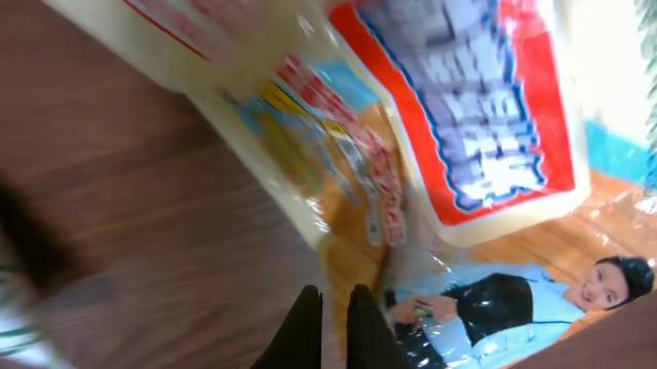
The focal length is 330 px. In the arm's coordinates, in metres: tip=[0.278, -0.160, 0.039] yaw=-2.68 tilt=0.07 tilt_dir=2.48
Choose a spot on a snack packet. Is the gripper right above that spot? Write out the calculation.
Snack packet: pixel (462, 123)
Spot straight below the gripper: (324, 206)
Error right in the picture ≈ 0.047 m
Error up in the picture ≈ 0.039 m
Picture right, in the arm's axes = (cos(yaw), sin(yaw)) = (cos(-2.68), sin(-2.68)) = (-0.895, -0.445)
Picture up, in the arm's axes = (-sin(yaw), cos(yaw)) = (0.445, -0.895)
Move = error right × picture right + error up × picture up = 0.047 × (-0.895, -0.445) + 0.039 × (0.445, -0.895) = (-0.025, -0.056) m
New position = tip + move = (0.278, -0.160) + (-0.025, -0.056) = (0.253, -0.216) m
Length of the move = √((-0.025)² + (-0.056)²) = 0.061 m
Lined up (within 0.02 m)? 0.061 ≥ 0.02, so no
